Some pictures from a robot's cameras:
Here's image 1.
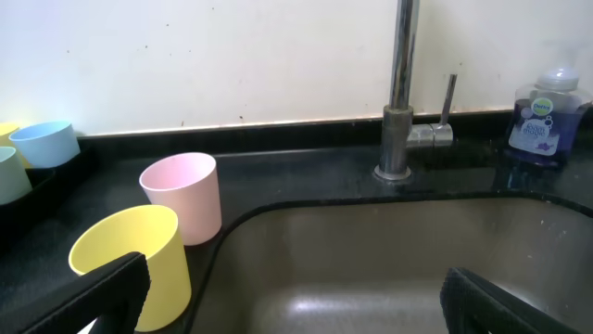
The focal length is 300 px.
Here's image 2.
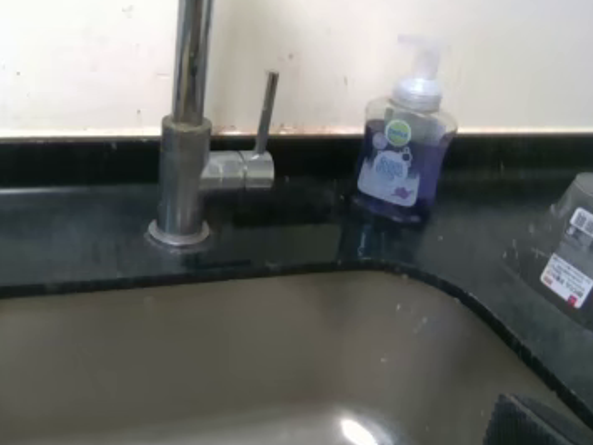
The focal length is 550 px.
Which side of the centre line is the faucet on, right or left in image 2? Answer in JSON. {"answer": "left"}
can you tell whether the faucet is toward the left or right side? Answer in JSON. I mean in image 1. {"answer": "right"}
